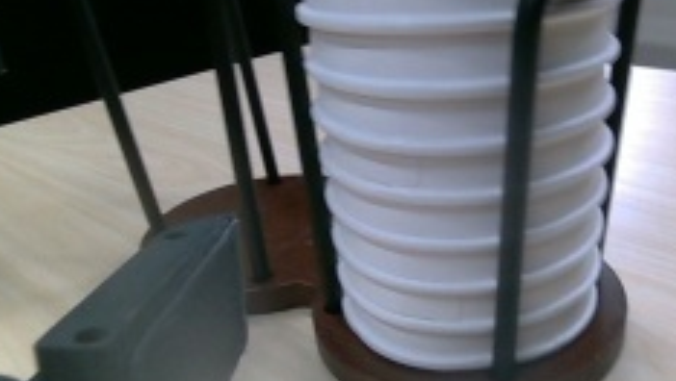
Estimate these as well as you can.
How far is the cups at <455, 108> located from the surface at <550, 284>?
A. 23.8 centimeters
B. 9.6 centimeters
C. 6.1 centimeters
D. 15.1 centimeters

C.

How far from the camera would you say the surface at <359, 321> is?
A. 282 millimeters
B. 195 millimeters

B.

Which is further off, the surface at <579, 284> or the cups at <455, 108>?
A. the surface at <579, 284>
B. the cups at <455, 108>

A.

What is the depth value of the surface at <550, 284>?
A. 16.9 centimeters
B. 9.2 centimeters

A.

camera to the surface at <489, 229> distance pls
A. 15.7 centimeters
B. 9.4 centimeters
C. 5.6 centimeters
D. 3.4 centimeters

A.

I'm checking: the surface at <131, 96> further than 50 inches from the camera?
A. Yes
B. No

B.

